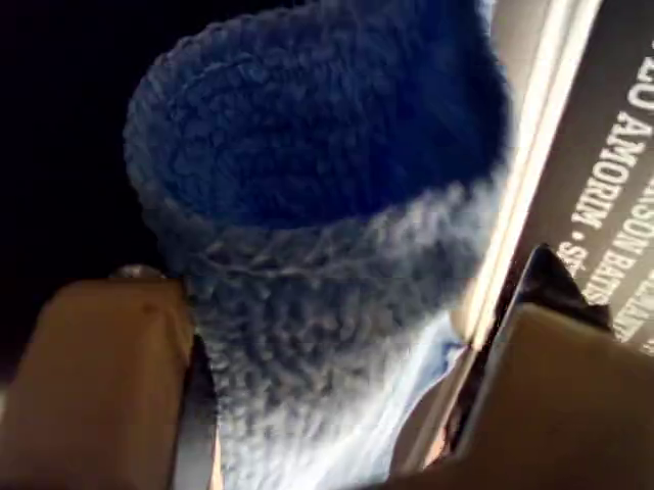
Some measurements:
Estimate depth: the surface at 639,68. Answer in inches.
around 14.9 in
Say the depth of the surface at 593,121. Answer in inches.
around 17.1 in
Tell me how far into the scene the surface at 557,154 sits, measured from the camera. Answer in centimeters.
around 48.0 cm
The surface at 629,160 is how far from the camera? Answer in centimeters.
around 44.6 cm
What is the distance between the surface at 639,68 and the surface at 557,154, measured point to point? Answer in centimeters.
around 11.0 cm
